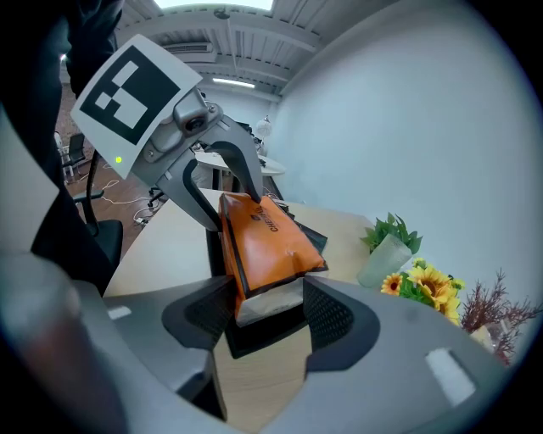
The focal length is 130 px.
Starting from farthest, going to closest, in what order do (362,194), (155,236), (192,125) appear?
1. (362,194)
2. (155,236)
3. (192,125)

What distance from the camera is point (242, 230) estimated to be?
0.384 ft

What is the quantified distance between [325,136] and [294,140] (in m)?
0.85

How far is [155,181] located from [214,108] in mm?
87

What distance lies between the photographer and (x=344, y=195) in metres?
0.93

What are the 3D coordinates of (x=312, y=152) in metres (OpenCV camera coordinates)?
(0.499, -0.749, 1.423)

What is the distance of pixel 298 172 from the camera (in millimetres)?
1745

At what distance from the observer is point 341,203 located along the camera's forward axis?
0.95m

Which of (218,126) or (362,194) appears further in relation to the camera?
(362,194)

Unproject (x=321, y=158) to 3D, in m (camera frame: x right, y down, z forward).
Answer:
(0.537, -0.593, 1.244)

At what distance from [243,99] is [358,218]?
15.855ft

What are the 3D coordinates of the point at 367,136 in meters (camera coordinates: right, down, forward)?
(0.691, -0.552, 0.705)

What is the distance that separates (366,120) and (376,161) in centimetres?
35.7

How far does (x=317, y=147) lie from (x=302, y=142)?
0.46 meters

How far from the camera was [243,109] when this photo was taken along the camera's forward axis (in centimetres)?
351.9

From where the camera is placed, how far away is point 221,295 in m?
0.07

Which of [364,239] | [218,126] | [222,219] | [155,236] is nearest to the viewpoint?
[218,126]

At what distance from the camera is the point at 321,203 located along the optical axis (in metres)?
1.21

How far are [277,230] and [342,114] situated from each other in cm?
141.0

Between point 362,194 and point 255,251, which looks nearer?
point 255,251

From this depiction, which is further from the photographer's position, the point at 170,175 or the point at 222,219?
the point at 222,219

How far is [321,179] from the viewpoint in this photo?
1.25 metres

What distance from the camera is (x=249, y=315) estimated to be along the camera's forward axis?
3.13 inches
